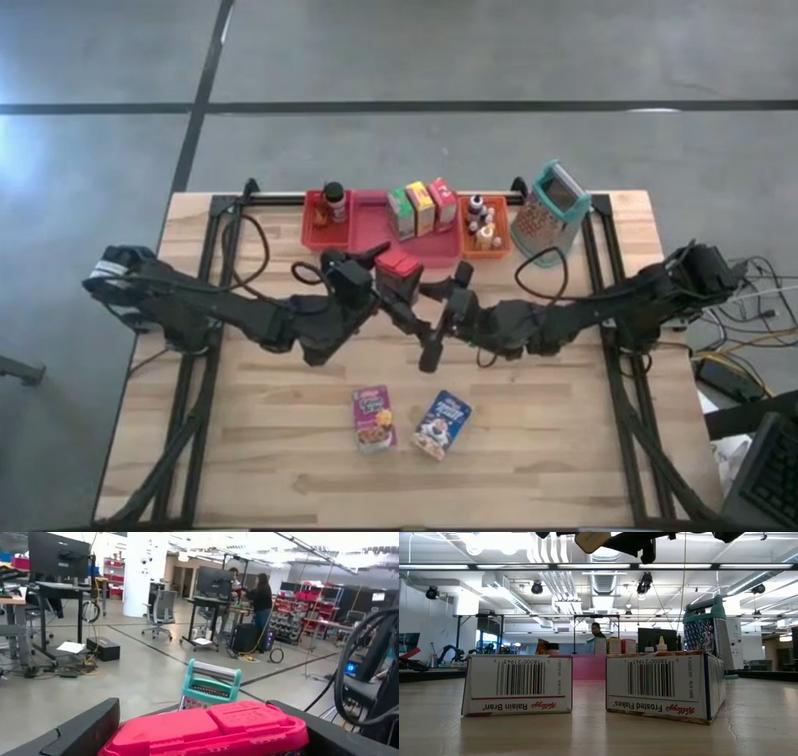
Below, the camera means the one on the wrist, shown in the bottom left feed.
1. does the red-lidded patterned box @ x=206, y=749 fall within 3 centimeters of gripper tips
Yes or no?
No
